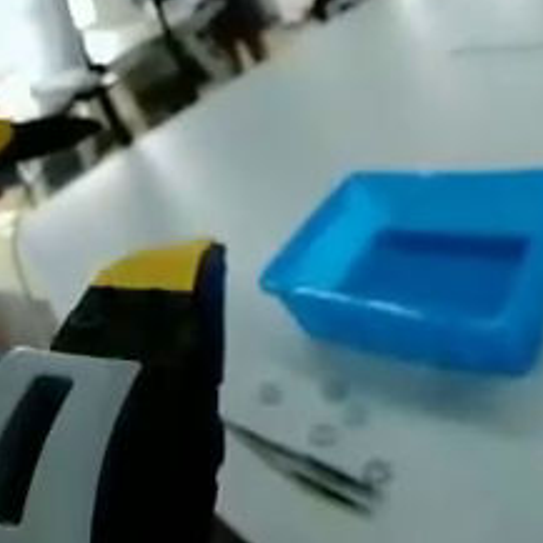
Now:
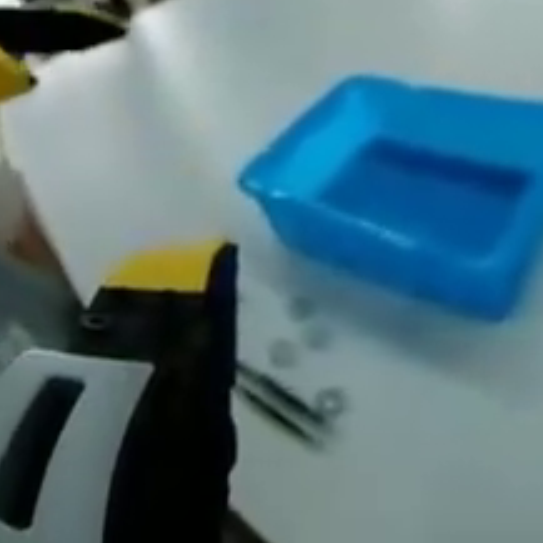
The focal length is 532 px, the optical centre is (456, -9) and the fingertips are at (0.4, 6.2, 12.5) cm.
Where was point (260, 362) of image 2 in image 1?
[303, 444]
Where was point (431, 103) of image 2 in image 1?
[431, 187]
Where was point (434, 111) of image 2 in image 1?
[434, 194]
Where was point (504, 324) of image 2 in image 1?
[524, 380]
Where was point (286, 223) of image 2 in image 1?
[310, 317]
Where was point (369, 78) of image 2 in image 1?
[369, 173]
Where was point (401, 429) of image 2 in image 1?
[443, 487]
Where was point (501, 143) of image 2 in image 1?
[500, 214]
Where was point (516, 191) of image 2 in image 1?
[520, 255]
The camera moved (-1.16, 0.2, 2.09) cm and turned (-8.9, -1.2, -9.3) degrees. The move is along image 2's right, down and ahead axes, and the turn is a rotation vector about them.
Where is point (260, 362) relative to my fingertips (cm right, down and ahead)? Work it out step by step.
In image 1: (303, 444)
Lens distortion: too large to triangulate
Depth: about 20.7 cm
Right of the camera: about -9.8 cm
Down from the camera: about 18.7 cm
Offset = (right, down, depth) - fingertips = (-9.8, 18.7, 20.7) - (0.4, 6.2, 12.5) = (-10.2, 12.5, 8.2) cm
If I closed now, would that point be between the fingertips? no
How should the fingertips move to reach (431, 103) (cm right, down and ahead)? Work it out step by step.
In image 1: (431, 187)
Lens distortion: too large to triangulate
Depth: about 33.6 cm
Right of the camera = (x - centre x) * depth / focal length = (431 - 456) * 33.6 / 532 = -1.6 cm
Down from the camera = (y - centre y) * depth / focal length = (103 - (-9)) * 33.6 / 532 = 7.1 cm
Offset = (right, down, depth) - fingertips = (-1.6, 7.1, 33.6) - (0.4, 6.2, 12.5) = (-2.0, 0.9, 21.1) cm
If I closed now, would that point be between the fingertips? no
